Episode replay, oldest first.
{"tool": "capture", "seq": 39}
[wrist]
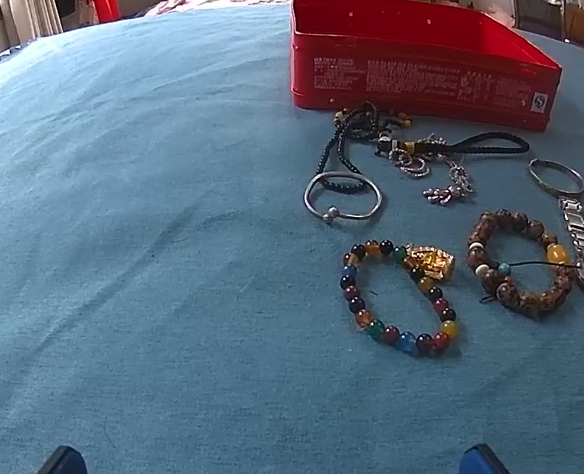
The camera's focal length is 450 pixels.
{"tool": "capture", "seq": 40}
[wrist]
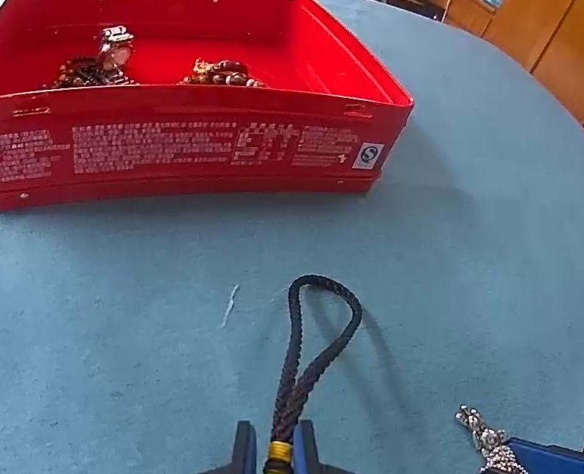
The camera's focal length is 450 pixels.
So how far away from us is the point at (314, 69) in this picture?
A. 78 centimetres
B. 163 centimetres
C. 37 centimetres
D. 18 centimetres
C. 37 centimetres
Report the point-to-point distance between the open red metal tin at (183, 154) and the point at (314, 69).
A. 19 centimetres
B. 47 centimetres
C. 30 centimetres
A. 19 centimetres
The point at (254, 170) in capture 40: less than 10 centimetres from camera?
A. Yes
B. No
B. No
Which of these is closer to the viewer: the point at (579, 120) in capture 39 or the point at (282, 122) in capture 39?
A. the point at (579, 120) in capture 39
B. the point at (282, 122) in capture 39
B. the point at (282, 122) in capture 39
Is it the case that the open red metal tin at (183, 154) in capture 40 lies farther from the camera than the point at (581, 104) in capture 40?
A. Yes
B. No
B. No
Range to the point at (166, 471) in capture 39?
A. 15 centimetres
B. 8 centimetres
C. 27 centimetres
A. 15 centimetres
